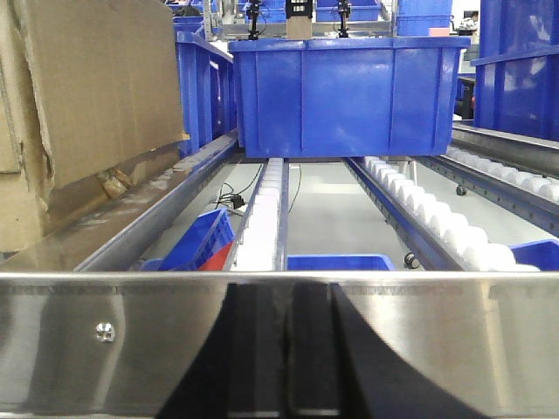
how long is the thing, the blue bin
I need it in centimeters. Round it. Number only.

33

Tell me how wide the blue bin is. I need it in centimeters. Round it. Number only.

18

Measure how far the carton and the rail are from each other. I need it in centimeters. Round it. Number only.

27

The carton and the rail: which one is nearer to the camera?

rail

